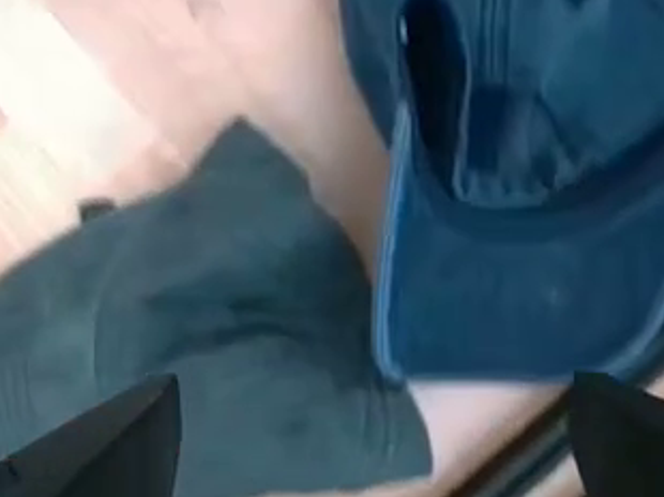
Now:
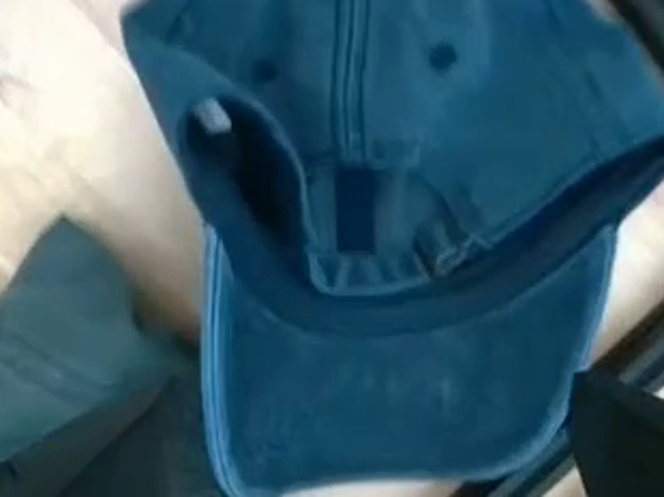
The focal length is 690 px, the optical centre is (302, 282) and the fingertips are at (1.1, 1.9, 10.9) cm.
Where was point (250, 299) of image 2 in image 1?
[414, 184]
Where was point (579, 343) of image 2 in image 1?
out of view
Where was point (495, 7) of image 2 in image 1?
out of view
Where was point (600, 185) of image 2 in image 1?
out of view
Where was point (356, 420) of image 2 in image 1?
[476, 318]
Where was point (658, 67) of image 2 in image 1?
out of view
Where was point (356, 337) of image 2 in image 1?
[481, 243]
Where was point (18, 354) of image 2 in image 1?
[204, 226]
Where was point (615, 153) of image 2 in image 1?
out of view
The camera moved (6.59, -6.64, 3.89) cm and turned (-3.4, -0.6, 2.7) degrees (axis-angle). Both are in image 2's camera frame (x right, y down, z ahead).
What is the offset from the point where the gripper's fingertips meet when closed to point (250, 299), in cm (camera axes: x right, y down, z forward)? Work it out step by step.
Same point in image 1: (414, 184)
Lens distortion: small
Corrected for the turn = (414, 184) rotated by (3.4, 0.6, -2.7) degrees = (417, 136)
Shift in x = 417 − 250 = 167 px
Pixels from centre = 417 − 302 = 115 px
Depth = (focal length × move right − pixels from centre × move ahead) / shift = (690 × 6.59 − 115 × 3.89) / 167 = (4547.1 − 447.35) / 167 = 4099.75 / 167 = 24.5 cm
Right of the camera = (x − centre x) × depth / focal length = (250 − 302) × 24.5 / 690 = -1.8 cm
Down from the camera = (y − centre y) × depth / focal length = (299 − 282) × 24.5 / 690 = 0.6 cm
From the fingertips = (right, down, depth) − fingertips = (-1.8, 0.6, 24.5) − (1.1, 1.9, 10.9) = (-2.9, -1.3, 13.6) cm
Is that point where the fingertips would close? no
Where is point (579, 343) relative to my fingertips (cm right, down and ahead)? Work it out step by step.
Same point in image 1: out of view, so can't triangulate
Depth ≈ 28.9 cm
Right of the camera = (x − centre x) × depth / focal length = (579 − 302) × 28.9 / 690 = 11.6 cm
Down from the camera = (y − centre y) × depth / focal length = (343 − 282) × 28.9 / 690 = 2.6 cm
From the fingertips = (right, down, depth) − fingertips = (11.6, 2.6, 28.9) − (1.1, 1.9, 10.9) = (10.5, 0.7, 18.0) cm
Is that point where the fingertips would close? no
